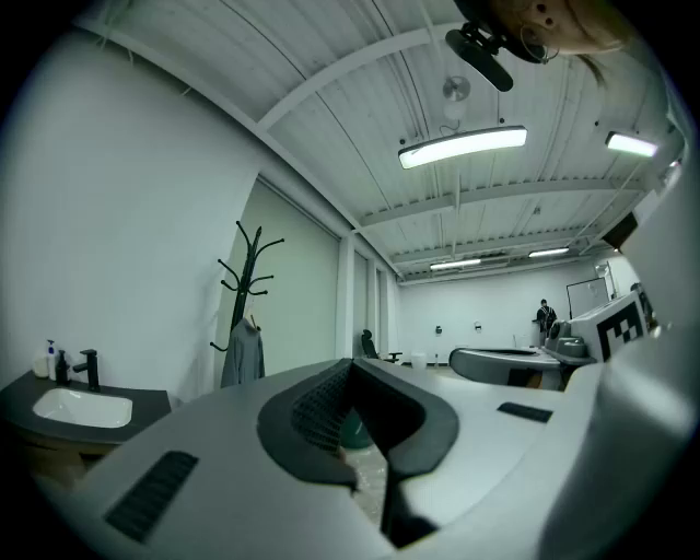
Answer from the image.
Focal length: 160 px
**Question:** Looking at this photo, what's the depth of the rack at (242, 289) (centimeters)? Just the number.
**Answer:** 79.9

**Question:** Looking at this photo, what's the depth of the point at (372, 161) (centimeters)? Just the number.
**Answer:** 161.1

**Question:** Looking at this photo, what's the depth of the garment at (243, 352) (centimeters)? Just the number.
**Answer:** 66.0

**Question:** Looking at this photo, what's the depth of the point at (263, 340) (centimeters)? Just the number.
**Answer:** 130.2

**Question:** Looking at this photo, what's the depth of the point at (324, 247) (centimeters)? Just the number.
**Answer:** 227.7

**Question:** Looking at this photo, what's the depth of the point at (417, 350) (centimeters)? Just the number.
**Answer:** 436.7

